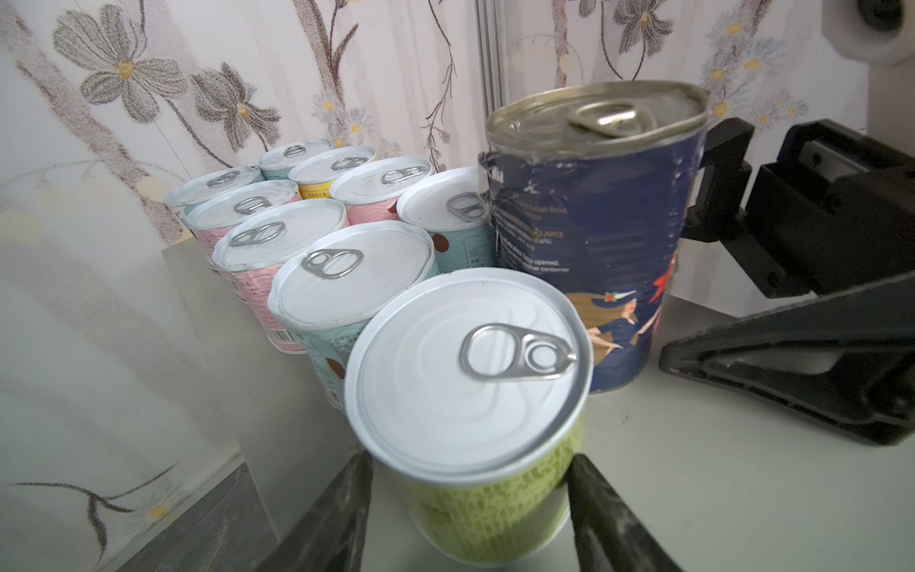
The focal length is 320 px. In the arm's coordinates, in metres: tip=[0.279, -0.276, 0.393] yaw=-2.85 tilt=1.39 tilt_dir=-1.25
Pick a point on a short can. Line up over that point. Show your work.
Short can: at (468, 376)
Spot straight below the gripper: (465, 467)
Error right in the image: about 0.005 m
Error up in the image: about 0.011 m
Image right, in the arm's axes = (cos(yaw), sin(yaw)) = (cos(-2.85), sin(-2.85)) = (-0.958, -0.287)
Image up, in the arm's axes = (-sin(yaw), cos(yaw)) = (0.287, -0.958)
Move = error right * image right + error up * image up = 0.005 * (-0.958, -0.287) + 0.011 * (0.287, -0.958) = (-0.002, -0.012) m
Goal = tip + move = (0.279, -0.276) + (-0.002, -0.012) = (0.277, -0.288) m
Distance to move = sqrt((-0.002)^2 + (-0.012)^2) = 0.012 m
Lined up to begin with (within 0.02 m)? 0.012 < 0.02, so yes
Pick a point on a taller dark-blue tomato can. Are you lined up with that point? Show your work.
Taller dark-blue tomato can: at (589, 163)
Spot straight below the gripper: (465, 467)
Error right in the image: about 0.043 m
Error up in the image: about 0.041 m
Image right, in the arm's axes = (cos(yaw), sin(yaw)) = (cos(-2.85), sin(-2.85)) = (-0.958, -0.287)
Image up, in the arm's axes = (-sin(yaw), cos(yaw)) = (0.287, -0.958)
Move = error right * image right + error up * image up = 0.043 * (-0.958, -0.287) + 0.041 * (0.287, -0.958) = (-0.029, -0.052) m
Goal = tip + move = (0.279, -0.276) + (-0.029, -0.052) = (0.250, -0.328) m
Distance to move = sqrt((-0.029)^2 + (-0.052)^2) = 0.060 m
Lined up (within 0.02 m)? 0.060 >= 0.02, so no
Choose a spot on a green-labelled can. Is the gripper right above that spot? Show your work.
Green-labelled can: at (335, 284)
Spot straight below the gripper: (465, 467)
Error right in the image: about -0.055 m
Error up in the image: about 0.068 m
Image right, in the arm's axes = (cos(yaw), sin(yaw)) = (cos(-2.85), sin(-2.85)) = (-0.958, -0.287)
Image up, in the arm's axes = (-sin(yaw), cos(yaw)) = (0.287, -0.958)
Move = error right * image right + error up * image up = -0.055 * (-0.958, -0.287) + 0.068 * (0.287, -0.958) = (0.072, -0.049) m
Goal = tip + move = (0.279, -0.276) + (0.072, -0.049) = (0.351, -0.325) m
Distance to move = sqrt(0.072^2 + (-0.049)^2) = 0.087 m
Lined up (within 0.02 m)? 0.087 >= 0.02, so no
